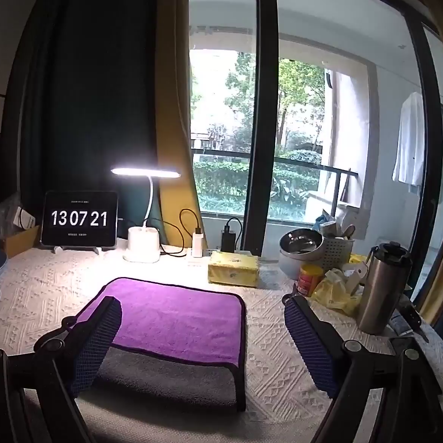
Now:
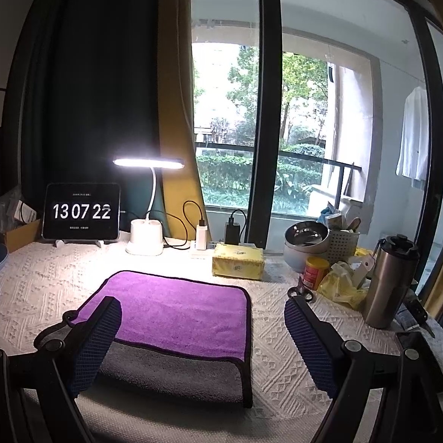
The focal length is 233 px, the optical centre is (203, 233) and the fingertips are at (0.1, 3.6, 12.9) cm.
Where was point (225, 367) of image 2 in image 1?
[219, 372]
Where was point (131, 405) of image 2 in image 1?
[129, 408]
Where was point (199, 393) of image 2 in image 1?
[194, 397]
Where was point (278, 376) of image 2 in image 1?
[271, 380]
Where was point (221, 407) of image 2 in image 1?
[216, 410]
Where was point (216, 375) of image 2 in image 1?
[211, 380]
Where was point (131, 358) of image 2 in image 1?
[128, 363]
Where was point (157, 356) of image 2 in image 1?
[154, 362]
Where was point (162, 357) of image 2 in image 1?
[158, 362]
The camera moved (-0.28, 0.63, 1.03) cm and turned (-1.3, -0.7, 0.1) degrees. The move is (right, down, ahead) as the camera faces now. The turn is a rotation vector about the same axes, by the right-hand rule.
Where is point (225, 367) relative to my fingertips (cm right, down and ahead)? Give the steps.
Match in image 1: (219, 372)
Lens distortion: too large to triangulate
Estimated depth: about 26.6 cm
Right of the camera: about 2.9 cm
Down from the camera: about 17.5 cm
Offset = (right, down, depth) - fingertips = (2.9, 17.5, 26.6) - (0.1, 3.6, 12.9) = (2.8, 13.9, 13.7) cm
Between the fingers? no
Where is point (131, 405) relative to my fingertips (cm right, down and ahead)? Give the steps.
Match in image 1: (129, 408)
Lens distortion: too large to triangulate
Estimated depth: about 20.9 cm
Right of the camera: about -8.4 cm
Down from the camera: about 20.3 cm
Offset = (right, down, depth) - fingertips = (-8.4, 20.3, 20.9) - (0.1, 3.6, 12.9) = (-8.5, 16.7, 8.0) cm
Between the fingers? no
